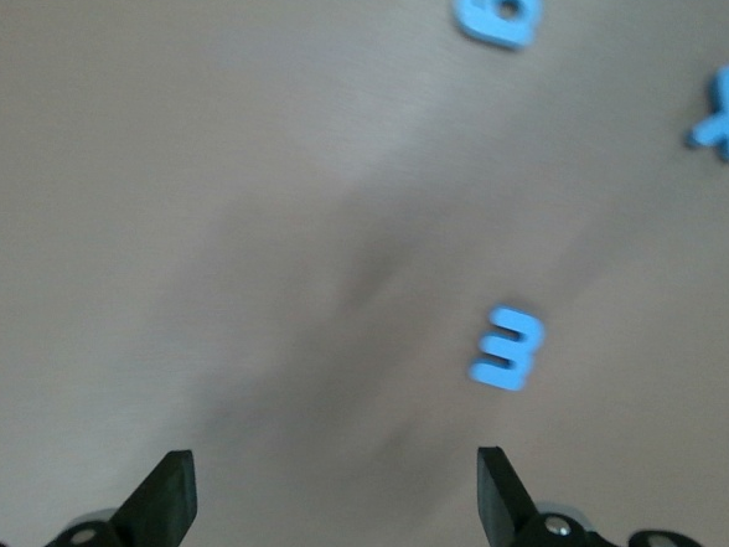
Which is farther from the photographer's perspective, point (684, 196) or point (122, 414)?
point (122, 414)

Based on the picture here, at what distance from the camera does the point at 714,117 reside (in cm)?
20.7

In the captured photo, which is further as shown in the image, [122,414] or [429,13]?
[122,414]

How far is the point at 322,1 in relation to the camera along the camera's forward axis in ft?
0.679

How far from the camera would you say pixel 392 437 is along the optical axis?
0.797 ft

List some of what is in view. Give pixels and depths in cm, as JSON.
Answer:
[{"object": "blue round letter", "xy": [499, 8], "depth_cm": 20.4}]

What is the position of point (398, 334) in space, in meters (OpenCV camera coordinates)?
(0.017, 0.029, 0.233)

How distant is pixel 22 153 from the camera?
0.224 meters

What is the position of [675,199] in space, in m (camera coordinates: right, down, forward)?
(0.142, -0.034, 0.216)

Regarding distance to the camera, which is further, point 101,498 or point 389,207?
point 101,498

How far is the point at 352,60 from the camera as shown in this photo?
21.1 centimetres

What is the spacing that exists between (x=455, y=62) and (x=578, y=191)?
8.0 cm

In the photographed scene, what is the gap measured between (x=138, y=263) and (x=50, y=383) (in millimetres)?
82

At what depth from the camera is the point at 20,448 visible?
0.827ft

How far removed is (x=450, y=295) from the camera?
0.228 m

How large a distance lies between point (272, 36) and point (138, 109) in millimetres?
69

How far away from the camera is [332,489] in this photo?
25.0 cm

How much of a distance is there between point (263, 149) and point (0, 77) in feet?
0.403
